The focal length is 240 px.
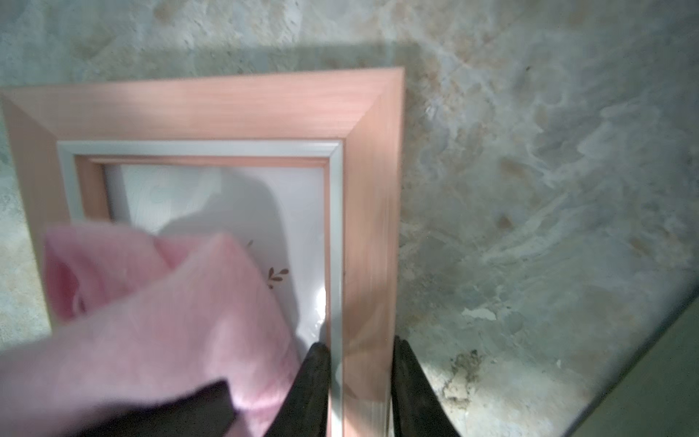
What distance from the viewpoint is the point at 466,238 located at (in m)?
0.084

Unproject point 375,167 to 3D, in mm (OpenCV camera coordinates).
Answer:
(7, -14, 72)

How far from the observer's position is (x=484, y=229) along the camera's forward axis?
83 millimetres

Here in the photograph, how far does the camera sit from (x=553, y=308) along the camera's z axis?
83 mm

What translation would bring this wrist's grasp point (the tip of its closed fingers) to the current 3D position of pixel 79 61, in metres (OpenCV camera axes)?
(-0.111, -0.109, 0.003)

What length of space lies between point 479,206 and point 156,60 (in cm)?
12.7

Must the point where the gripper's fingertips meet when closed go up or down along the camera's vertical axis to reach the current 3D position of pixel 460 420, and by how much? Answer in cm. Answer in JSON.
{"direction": "down", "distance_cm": 2.5}

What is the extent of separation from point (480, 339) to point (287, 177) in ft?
0.288

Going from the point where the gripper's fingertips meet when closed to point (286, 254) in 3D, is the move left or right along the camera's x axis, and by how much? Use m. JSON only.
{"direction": "left", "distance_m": 0.024}

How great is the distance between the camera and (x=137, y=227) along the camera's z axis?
0.330 feet

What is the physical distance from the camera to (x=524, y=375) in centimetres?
8.8

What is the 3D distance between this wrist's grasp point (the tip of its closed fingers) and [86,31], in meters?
0.158

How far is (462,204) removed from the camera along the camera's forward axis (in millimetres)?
82

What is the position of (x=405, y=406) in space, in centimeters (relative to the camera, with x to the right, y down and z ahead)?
(1.5, 4.8, 6.6)

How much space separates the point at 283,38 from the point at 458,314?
0.108 meters

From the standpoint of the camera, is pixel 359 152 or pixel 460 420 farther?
pixel 460 420

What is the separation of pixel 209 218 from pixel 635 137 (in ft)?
0.453

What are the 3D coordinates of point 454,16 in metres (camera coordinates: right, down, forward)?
(0.030, -0.055, 0.072)

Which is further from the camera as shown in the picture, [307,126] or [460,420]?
[460,420]

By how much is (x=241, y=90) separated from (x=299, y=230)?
43mm

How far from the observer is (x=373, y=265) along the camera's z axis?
0.078 m

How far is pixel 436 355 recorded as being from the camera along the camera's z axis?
9.4 centimetres

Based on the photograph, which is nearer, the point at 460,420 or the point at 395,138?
the point at 395,138

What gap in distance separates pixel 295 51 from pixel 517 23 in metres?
0.067

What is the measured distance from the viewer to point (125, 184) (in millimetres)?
93
